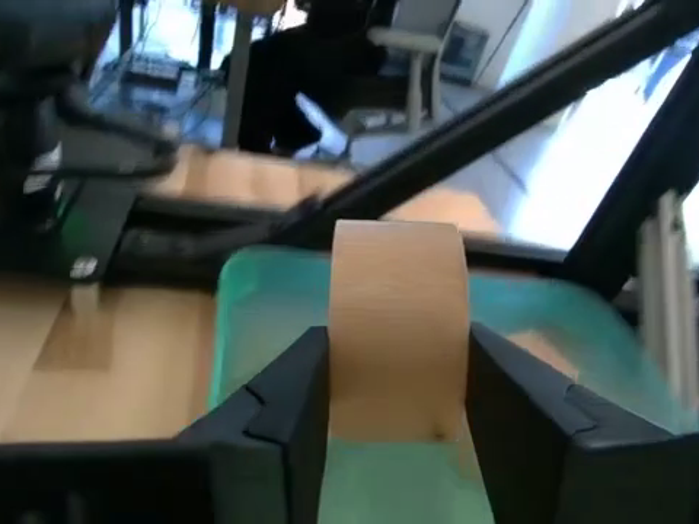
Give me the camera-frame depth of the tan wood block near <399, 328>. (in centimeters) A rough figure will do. 10 centimeters
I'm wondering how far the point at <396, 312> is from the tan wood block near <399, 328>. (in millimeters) 3 millimeters
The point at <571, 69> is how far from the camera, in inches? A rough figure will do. 8 inches
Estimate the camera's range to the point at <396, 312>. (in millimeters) 99 millimeters
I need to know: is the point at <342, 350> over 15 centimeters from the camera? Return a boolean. False
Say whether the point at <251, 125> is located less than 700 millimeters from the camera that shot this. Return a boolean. False
